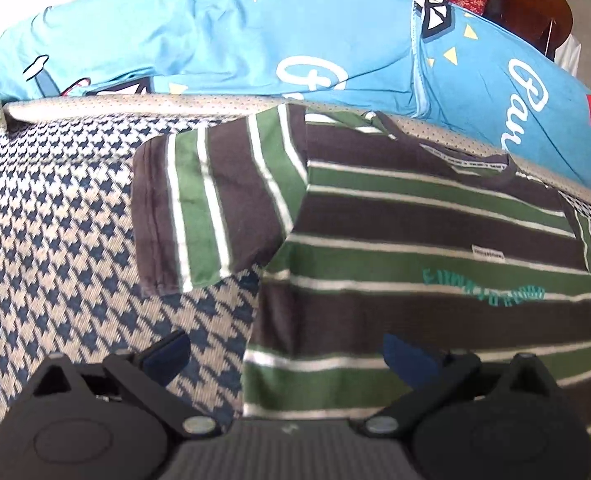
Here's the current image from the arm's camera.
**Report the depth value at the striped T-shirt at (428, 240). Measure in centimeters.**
About 23.1 cm.

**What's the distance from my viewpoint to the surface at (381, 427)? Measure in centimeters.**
It's roughly 5.8 cm from the lens.

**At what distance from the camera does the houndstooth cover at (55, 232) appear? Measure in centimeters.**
Maybe 20.7 cm.

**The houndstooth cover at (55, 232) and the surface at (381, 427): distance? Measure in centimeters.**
It comes to 27.4 cm.

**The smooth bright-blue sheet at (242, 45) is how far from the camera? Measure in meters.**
Maybe 0.302 m.

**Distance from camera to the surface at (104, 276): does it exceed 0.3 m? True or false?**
False.

